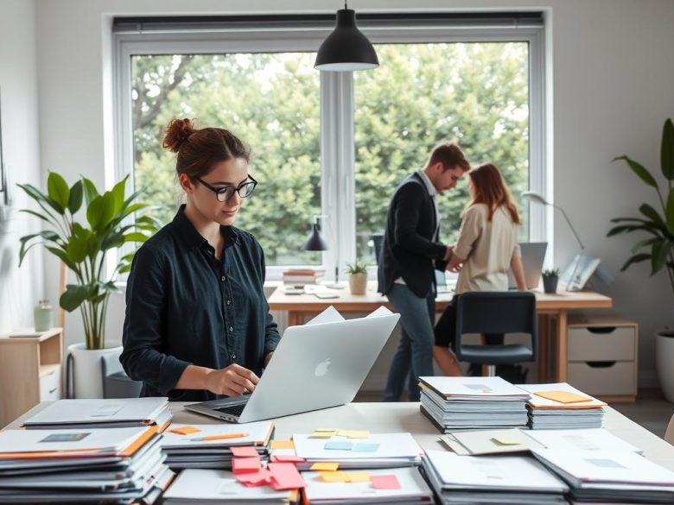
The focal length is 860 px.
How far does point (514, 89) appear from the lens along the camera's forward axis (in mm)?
5802

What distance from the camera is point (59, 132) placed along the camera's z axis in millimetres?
5527

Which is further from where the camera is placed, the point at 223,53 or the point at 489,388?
the point at 223,53

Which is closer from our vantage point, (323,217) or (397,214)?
(397,214)

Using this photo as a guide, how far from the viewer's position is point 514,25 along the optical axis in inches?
224

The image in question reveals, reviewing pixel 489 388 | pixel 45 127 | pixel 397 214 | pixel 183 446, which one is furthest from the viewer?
pixel 45 127

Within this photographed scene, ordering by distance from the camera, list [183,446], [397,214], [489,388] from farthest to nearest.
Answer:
[397,214], [489,388], [183,446]

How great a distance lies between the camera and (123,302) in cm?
562

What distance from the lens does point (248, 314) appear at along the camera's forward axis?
7.69 feet

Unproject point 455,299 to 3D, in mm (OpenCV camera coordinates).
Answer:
(630, 247, 4538)

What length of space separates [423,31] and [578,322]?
85.0 inches

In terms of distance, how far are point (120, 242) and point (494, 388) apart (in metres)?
3.30

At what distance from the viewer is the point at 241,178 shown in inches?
89.5

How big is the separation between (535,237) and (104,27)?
3.18 m

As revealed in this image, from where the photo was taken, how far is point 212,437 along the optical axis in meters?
1.78

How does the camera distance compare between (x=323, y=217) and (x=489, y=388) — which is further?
(x=323, y=217)

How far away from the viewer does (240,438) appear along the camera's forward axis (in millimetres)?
1765

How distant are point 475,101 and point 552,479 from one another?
14.8 feet

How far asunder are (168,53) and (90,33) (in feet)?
1.72

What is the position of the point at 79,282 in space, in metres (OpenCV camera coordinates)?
(-1.53, 0.18, 5.10)

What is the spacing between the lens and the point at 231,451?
1.71m

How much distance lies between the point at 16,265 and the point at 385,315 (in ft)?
11.9

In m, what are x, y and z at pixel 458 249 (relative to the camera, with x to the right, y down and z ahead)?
(0.64, -0.01, 4.51)
